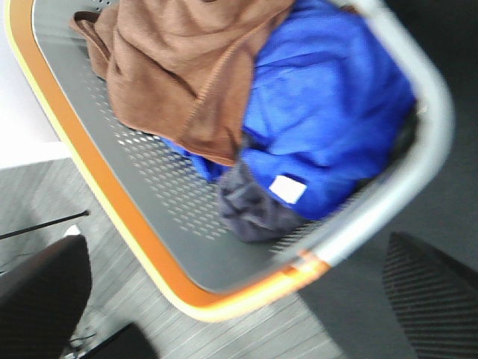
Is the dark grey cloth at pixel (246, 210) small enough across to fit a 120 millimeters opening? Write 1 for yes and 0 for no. 1
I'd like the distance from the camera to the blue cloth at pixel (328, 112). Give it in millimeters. 316 millimeters
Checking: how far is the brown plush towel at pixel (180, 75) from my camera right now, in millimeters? 391 millimeters
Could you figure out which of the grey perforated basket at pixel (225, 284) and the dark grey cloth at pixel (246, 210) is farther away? the dark grey cloth
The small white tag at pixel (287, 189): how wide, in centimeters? 3.0 centimeters
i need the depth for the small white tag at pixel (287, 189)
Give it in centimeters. 36.0 centimeters
